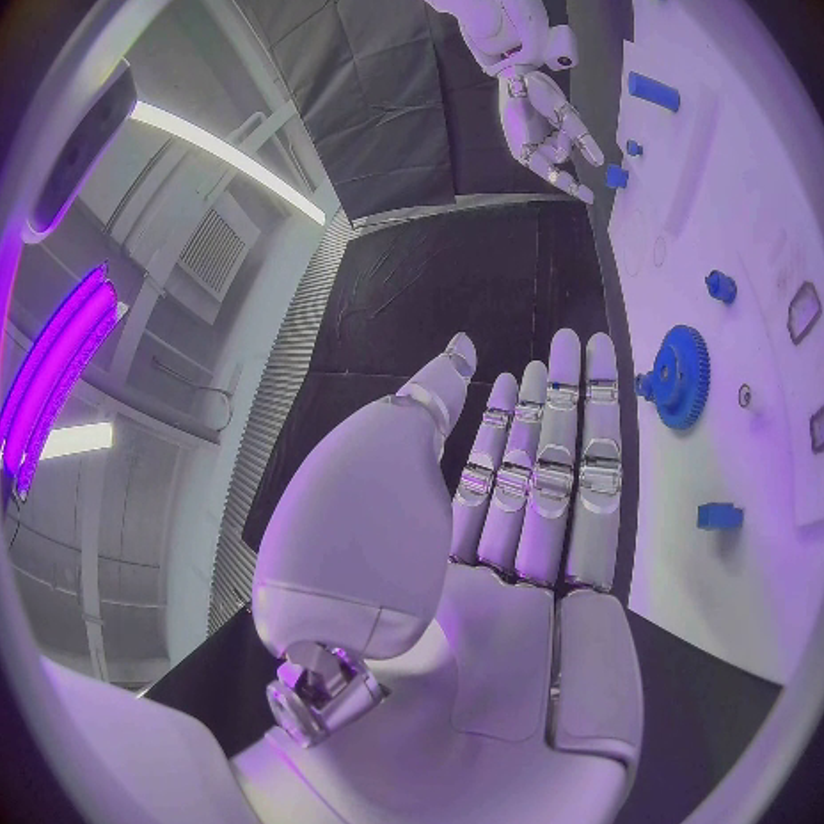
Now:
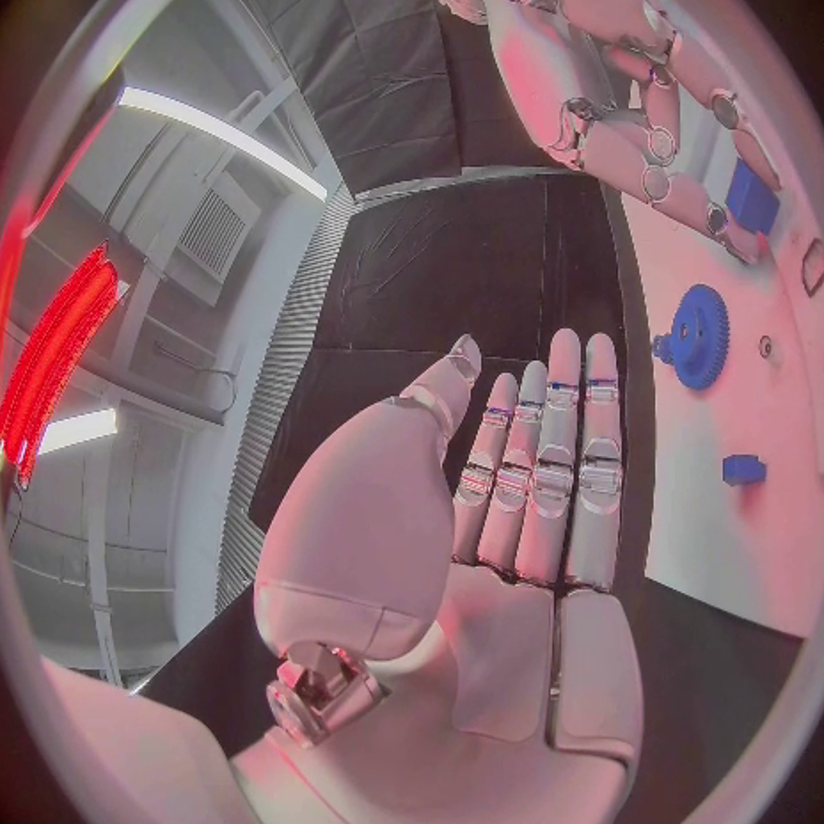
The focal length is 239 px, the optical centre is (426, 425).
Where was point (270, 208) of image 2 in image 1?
[270, 230]
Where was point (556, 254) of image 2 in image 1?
[548, 280]
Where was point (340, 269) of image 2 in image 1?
[336, 293]
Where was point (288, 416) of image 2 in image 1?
[283, 438]
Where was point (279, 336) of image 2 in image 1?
[276, 357]
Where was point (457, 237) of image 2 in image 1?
[451, 264]
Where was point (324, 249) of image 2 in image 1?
[322, 272]
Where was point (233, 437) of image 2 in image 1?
[228, 457]
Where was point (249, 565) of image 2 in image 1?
[242, 586]
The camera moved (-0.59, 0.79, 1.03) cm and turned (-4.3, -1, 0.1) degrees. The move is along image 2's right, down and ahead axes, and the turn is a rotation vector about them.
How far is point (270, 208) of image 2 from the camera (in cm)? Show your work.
In image 1: (270, 230)
Lens distortion: too large to triangulate
Estimated depth ≈ 164.8 cm
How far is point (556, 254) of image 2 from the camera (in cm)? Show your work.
In image 1: (548, 280)
Lens distortion: too large to triangulate
Estimated depth ≈ 69.9 cm
